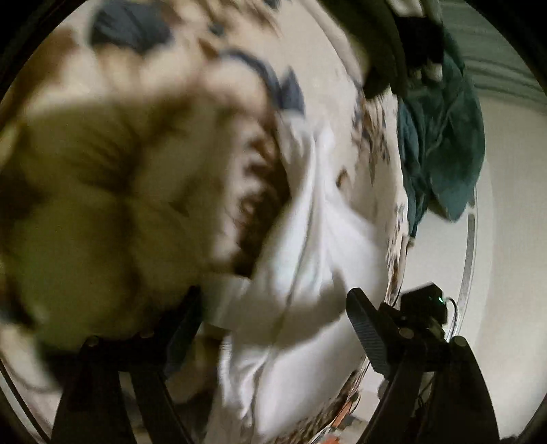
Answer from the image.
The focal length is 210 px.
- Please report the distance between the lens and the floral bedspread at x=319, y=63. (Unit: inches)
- 5.8 inches
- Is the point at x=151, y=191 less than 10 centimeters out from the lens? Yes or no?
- yes
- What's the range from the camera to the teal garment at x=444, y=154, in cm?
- 51.7 centimeters
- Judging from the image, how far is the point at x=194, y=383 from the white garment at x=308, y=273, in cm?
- 10.1 centimeters
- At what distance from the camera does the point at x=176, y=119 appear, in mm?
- 73 millimeters
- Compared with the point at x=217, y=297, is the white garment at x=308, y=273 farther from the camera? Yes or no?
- yes
